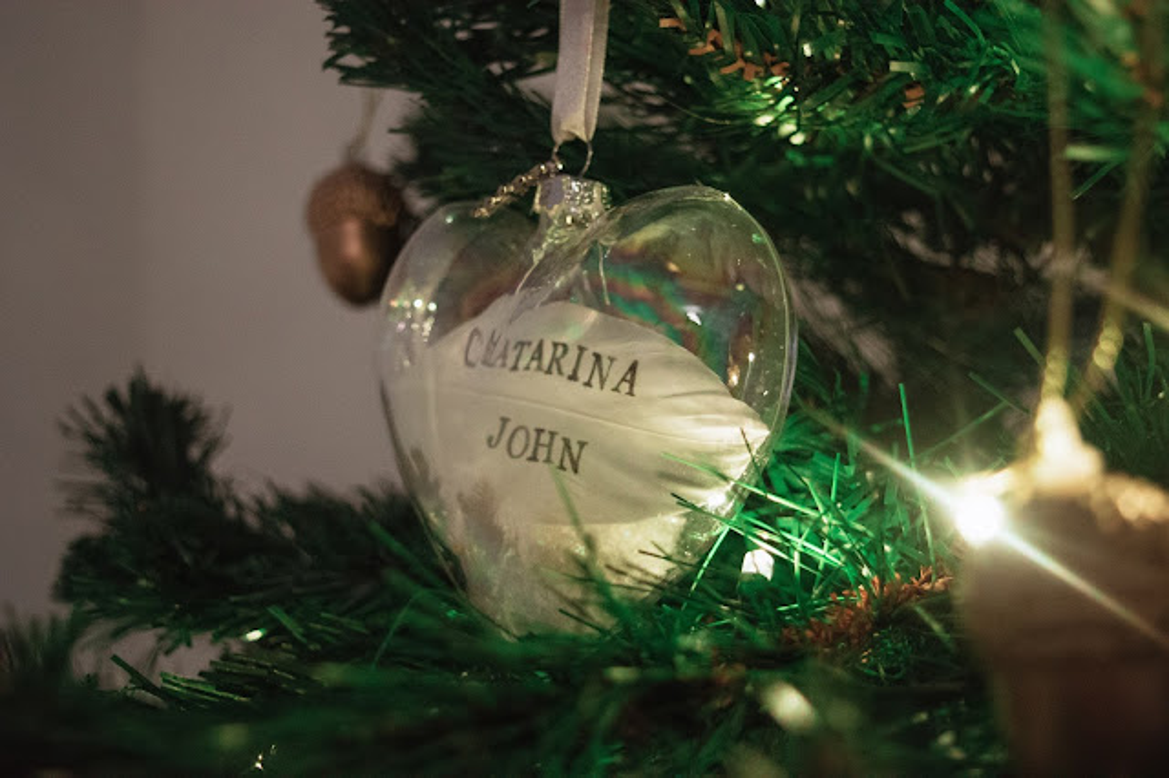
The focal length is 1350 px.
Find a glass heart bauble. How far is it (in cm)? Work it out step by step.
Pixel: (581, 389)
Opposite edges: (468, 594), (705, 189)
Span in pixels = √((705 - 468)² + (594 - 189)²) = 469 px
Actual span ≈ 8.3 cm
Depth = focal length × actual span / span in pixels = 1350 × 8.3 / 469 = 23.9 cm
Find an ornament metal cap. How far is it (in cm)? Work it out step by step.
Pixel: (572, 199)
Opposite edges: (536, 198), (609, 201)
Span in pixels = √((609 - 536)² + (201 - 198)²) = 73 px
Actual span ≈ 1.4 cm
Depth = focal length × actual span / span in pixels = 1350 × 1.4 / 73 = 25.9 cm
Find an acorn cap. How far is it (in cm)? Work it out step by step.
Pixel: (353, 198)
Opposite edges: (307, 207), (400, 194)
Span in pixels = √((400 - 307)² + (207 - 194)²) = 94 px
Actual span ≈ 2.5 cm
Depth = focal length × actual span / span in pixels = 1350 × 2.5 / 94 = 35.9 cm
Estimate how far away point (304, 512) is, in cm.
31.6
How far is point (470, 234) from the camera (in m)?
0.284
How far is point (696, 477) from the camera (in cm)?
23.6
